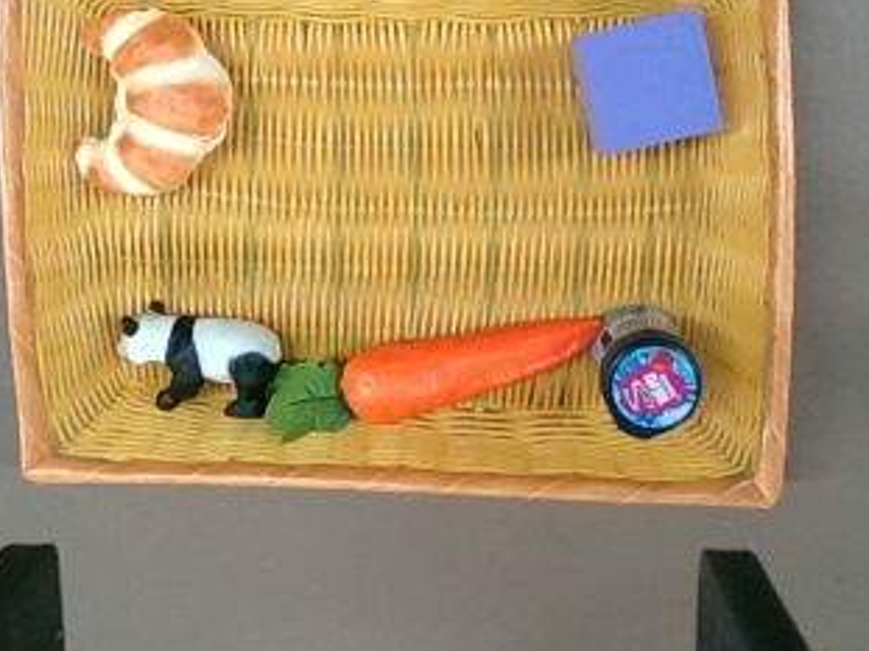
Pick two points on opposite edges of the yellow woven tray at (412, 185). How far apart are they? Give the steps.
Real span ≈ 39.6 cm
Endpoints: (4, 213), (792, 221)
Span in pixels = √((792 - 4)² + (221 - 213)²) = 788 px
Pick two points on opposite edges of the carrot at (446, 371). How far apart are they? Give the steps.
Real span ≈ 13.5 cm
Endpoints: (345, 392), (592, 342)
Span in pixels = √((592 - 345)² + (392 - 342)²) = 252 px
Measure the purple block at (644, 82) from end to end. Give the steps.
Real span ≈ 6.5 cm
Endpoints: (581, 98), (711, 67)
Span in pixels = √((711 - 581)² + (98 - 67)²) = 134 px
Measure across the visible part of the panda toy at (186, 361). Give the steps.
Real span ≈ 8.6 cm
Endpoints: (119, 347), (272, 379)
Span in pixels = √((272 - 119)² + (379 - 347)²) = 156 px
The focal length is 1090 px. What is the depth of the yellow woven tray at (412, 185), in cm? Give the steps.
Depth = focal length · real span / span in pixels = 1090 · 39.6 / 788 = 54.8 cm
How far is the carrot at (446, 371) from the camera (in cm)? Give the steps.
Depth = focal length · real span / span in pixels = 1090 · 13.5 / 252 = 58.4 cm
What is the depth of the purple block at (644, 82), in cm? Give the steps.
Depth = focal length · real span / span in pixels = 1090 · 6.5 / 134 = 52.9 cm
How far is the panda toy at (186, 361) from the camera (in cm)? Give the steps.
Depth = focal length · real span / span in pixels = 1090 · 8.6 / 156 = 60.1 cm
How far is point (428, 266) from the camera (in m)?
0.603
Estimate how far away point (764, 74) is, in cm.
53.4
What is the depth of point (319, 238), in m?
0.606
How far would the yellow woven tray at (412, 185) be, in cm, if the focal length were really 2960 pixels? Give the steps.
Depth = focal length · real span / span in pixels = 2960 · 39.6 / 788 = 148.8 cm
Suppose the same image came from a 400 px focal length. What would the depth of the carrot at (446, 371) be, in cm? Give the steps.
Depth = focal length · real span / span in pixels = 400 · 13.5 / 252 = 21.4 cm
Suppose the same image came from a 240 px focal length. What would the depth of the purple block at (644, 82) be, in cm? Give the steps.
Depth = focal length · real span / span in pixels = 240 · 6.5 / 134 = 11.6 cm
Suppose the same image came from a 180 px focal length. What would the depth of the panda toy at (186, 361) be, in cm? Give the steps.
Depth = focal length · real span / span in pixels = 180 · 8.6 / 156 = 9.9 cm
